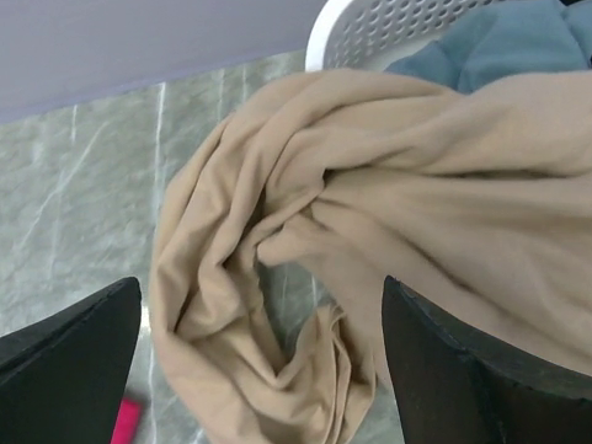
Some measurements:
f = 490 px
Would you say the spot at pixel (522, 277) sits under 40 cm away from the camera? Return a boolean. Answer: True
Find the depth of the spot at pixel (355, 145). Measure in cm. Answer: 21.3 cm
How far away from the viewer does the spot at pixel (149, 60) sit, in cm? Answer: 34.2 cm
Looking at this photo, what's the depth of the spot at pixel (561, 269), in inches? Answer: 8.5 in
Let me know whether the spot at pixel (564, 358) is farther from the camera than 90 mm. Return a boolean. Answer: True
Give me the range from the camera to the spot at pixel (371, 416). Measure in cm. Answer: 34.1 cm
